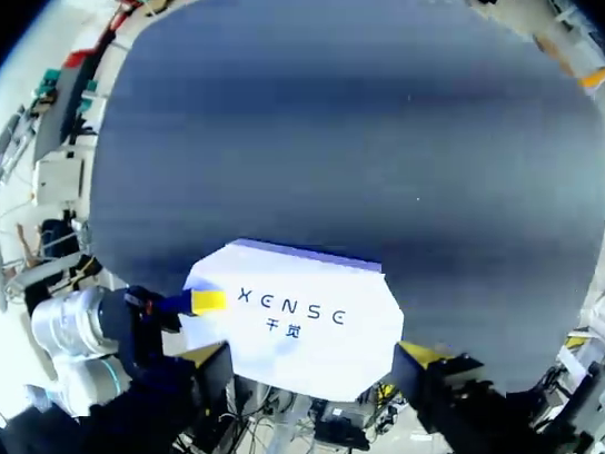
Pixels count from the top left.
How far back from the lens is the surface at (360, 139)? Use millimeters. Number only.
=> 273
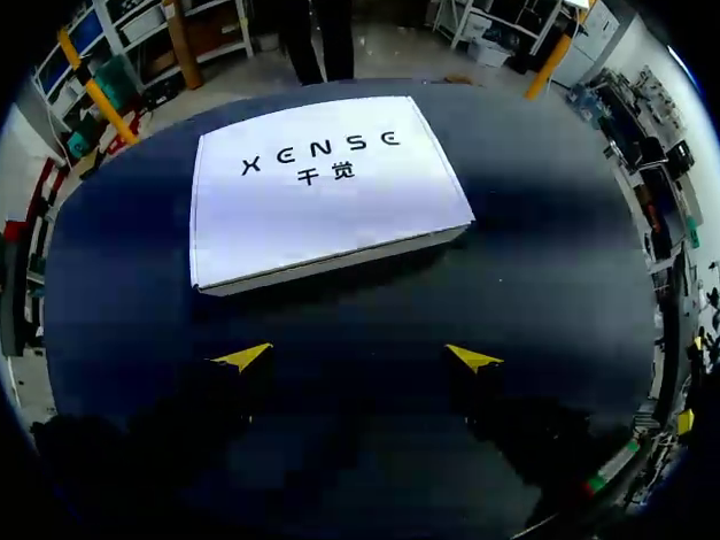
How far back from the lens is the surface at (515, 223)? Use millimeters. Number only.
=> 205
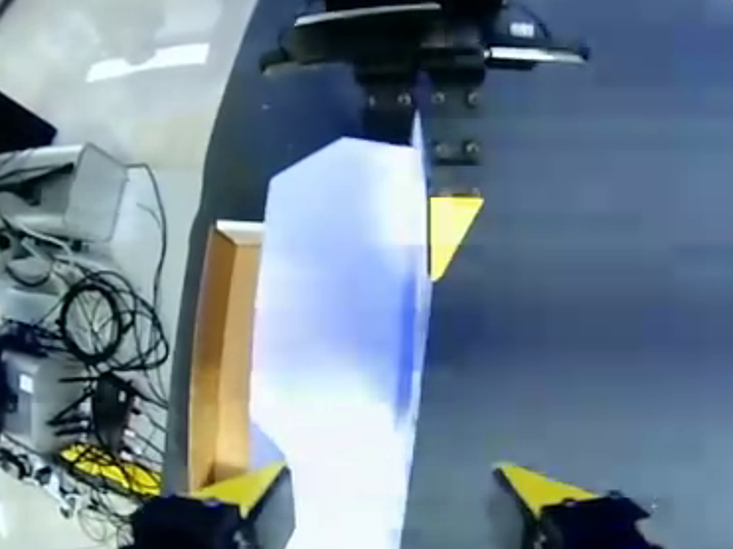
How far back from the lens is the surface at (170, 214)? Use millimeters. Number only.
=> 1003
